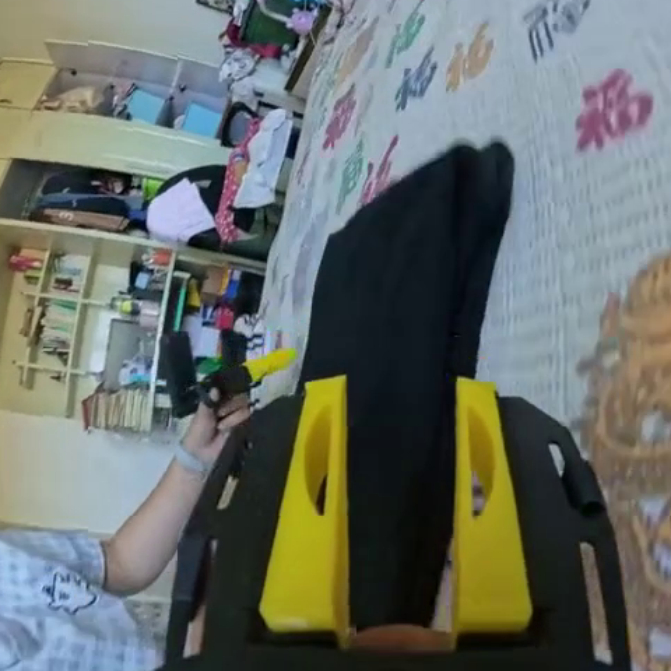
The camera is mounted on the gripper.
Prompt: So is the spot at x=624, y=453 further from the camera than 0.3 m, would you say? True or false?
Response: false

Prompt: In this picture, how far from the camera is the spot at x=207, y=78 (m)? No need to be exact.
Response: 2.7 m

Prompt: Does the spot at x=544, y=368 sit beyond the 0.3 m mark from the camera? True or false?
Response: false

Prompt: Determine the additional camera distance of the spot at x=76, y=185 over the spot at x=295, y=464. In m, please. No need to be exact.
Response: 2.4 m

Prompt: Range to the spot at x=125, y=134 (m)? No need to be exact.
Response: 2.5 m

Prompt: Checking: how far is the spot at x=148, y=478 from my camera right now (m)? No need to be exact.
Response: 2.8 m

